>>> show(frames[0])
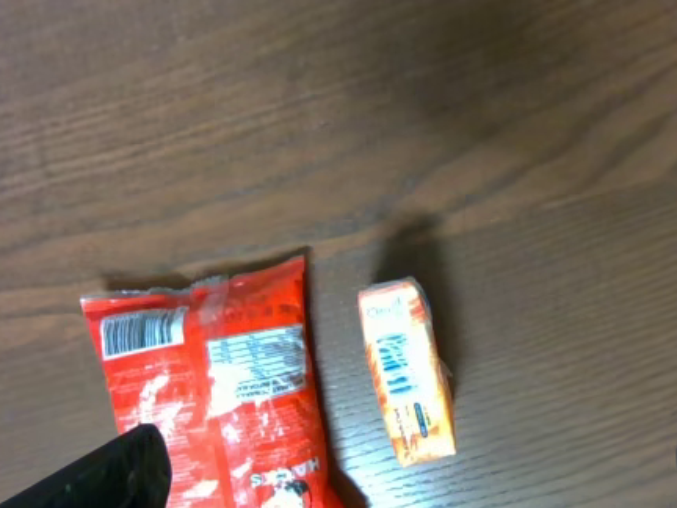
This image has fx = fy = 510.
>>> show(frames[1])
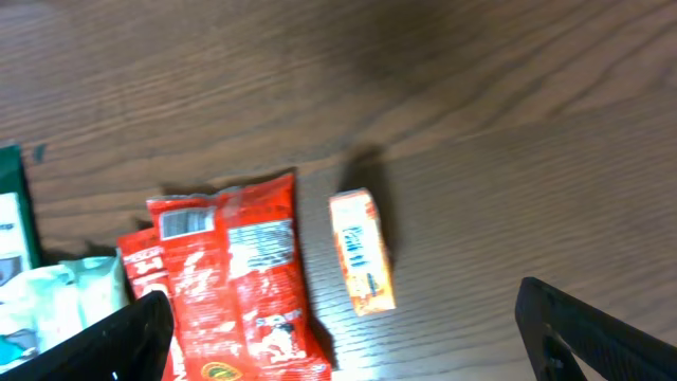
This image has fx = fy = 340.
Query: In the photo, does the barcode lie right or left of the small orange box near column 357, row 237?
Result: Left.
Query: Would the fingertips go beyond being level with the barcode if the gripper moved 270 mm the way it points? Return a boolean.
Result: True
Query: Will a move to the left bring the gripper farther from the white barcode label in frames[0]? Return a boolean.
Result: False
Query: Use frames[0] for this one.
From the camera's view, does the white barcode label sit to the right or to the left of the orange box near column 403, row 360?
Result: Left.
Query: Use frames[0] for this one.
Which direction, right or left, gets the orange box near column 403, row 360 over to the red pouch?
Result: Left.
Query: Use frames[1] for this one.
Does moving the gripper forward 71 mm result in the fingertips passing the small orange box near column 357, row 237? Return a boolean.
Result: False
